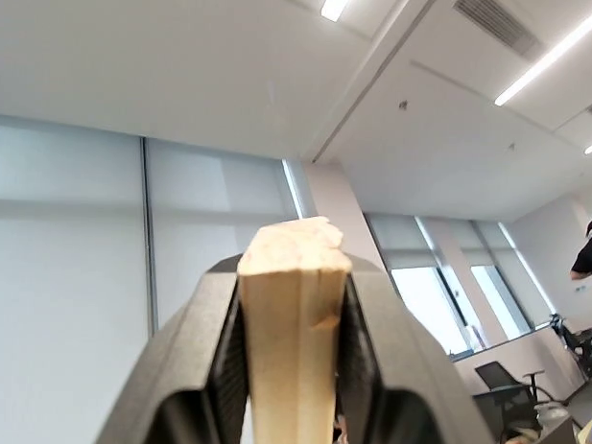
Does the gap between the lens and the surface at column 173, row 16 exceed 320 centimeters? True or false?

false

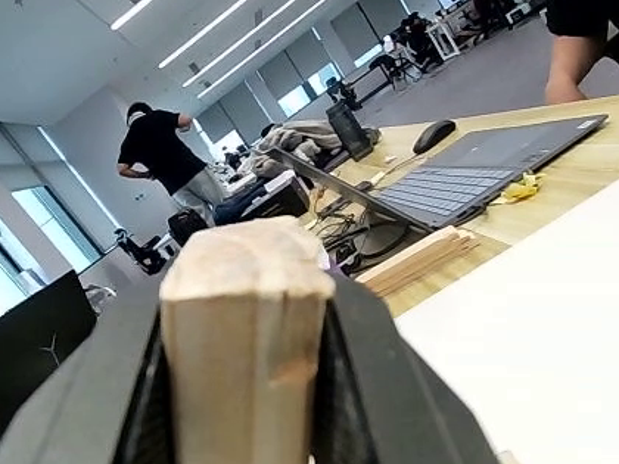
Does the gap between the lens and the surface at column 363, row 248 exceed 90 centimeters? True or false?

false

